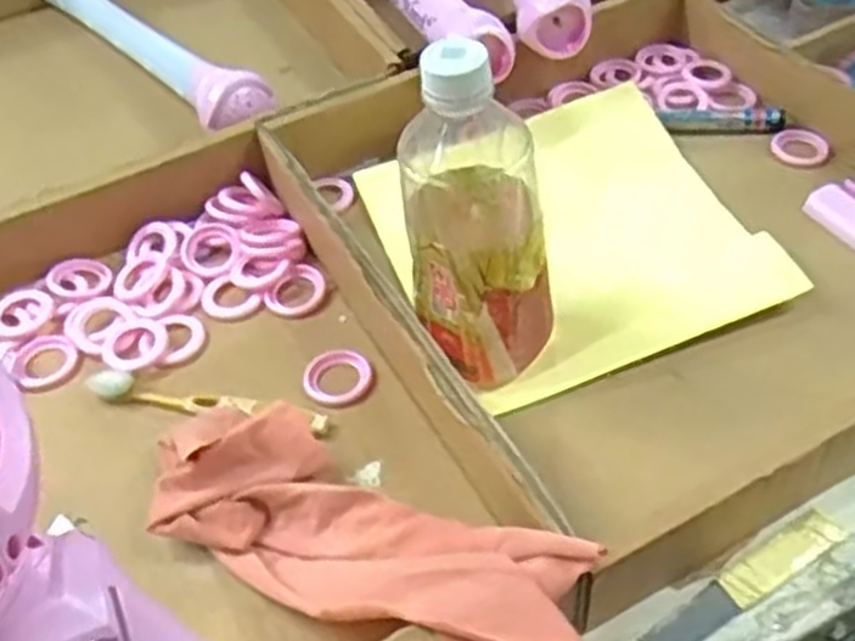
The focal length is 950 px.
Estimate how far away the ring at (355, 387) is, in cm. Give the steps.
Opposite edges: (302, 378), (374, 378)
Actual span parallel to the image plane ≈ 4.0 cm
Span in pixels = 374 - 302 = 72 px
Distance from the camera = focal length × actual span / span in pixels = 950 × 4.0 / 72 = 52.8 cm
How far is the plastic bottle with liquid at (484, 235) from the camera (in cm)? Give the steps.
Opposite edges: (453, 37), (493, 390)
Actual span parallel to the image plane ≈ 17.8 cm
Span in pixels = √((493 - 453)² + (390 - 37)²) = 355 px
Distance from the camera = focal length × actual span / span in pixels = 950 × 17.8 / 355 = 47.6 cm
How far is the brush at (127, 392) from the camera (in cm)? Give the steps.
Opposite edges: (85, 381), (330, 422)
Actual span parallel to the image plane ≈ 13.4 cm
Span in pixels = √((330 - 85)² + (422 - 381)²) = 248 px
Distance from the camera = focal length × actual span / span in pixels = 950 × 13.4 / 248 = 51.3 cm
